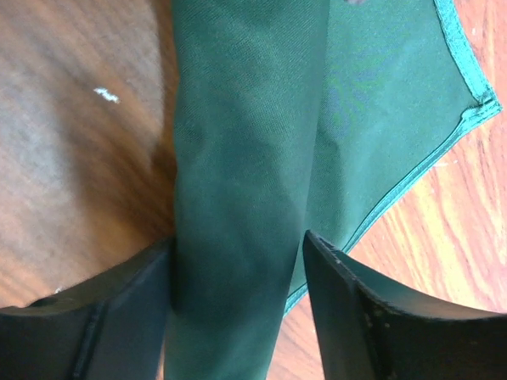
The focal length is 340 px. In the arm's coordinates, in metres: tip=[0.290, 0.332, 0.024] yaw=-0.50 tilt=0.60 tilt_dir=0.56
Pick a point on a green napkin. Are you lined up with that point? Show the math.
Green napkin: at (275, 168)
Going straight down, the gripper lands at: (238, 239)
Error right in the image ≈ 0.007 m
Error up in the image ≈ 0.038 m
Image right, in the arm's axes = (cos(yaw), sin(yaw)) = (cos(-0.50), sin(-0.50)) = (0.878, -0.479)
Image up, in the arm's axes = (-sin(yaw), cos(yaw)) = (0.479, 0.878)
Move = error right × image right + error up × image up = 0.007 × (0.878, -0.479) + 0.038 × (0.479, 0.878) = (0.024, 0.030) m
Target = tip + move = (0.290, 0.332) + (0.024, 0.030) = (0.314, 0.362) m
Distance to move = √(0.024² + 0.030²) = 0.038 m
Lined up (within 0.02 m)? 0.038 ≥ 0.02, so no
